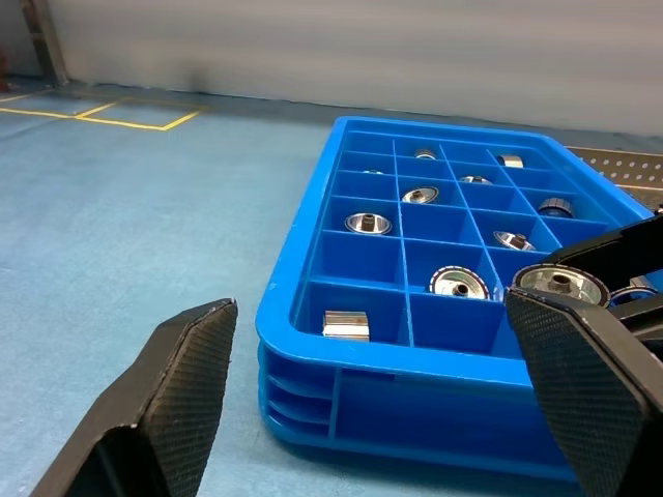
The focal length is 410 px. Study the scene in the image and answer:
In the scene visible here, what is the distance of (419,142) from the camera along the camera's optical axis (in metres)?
0.43

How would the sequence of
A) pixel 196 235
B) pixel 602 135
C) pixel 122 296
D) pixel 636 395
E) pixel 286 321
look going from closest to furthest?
pixel 636 395 < pixel 286 321 < pixel 122 296 < pixel 196 235 < pixel 602 135

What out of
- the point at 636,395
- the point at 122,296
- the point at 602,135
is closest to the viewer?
the point at 636,395

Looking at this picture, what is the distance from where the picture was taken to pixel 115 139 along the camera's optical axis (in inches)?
19.97

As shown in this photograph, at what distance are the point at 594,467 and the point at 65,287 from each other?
0.925 feet

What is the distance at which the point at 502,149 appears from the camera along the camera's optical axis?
429mm

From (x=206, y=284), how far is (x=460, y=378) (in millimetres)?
182

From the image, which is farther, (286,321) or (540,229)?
(540,229)

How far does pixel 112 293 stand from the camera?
0.25 meters

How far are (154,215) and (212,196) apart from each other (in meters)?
0.06

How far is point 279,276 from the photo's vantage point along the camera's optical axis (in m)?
0.18

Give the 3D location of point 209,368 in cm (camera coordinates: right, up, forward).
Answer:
(-2.5, -2.4, 8.5)

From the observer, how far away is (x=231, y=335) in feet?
0.33

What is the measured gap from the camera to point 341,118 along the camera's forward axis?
0.43m

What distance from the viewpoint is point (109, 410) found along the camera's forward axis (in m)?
0.06

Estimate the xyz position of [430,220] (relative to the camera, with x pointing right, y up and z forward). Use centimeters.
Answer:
(7.2, 2.4, 30.3)

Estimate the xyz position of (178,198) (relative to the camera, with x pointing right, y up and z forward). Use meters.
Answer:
(-0.141, 0.050, 0.374)

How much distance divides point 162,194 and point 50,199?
0.309 feet

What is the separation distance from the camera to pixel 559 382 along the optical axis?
0.264 ft

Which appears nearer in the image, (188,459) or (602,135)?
(188,459)

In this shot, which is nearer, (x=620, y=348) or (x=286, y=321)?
(x=620, y=348)

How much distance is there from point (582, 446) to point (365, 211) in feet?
0.79
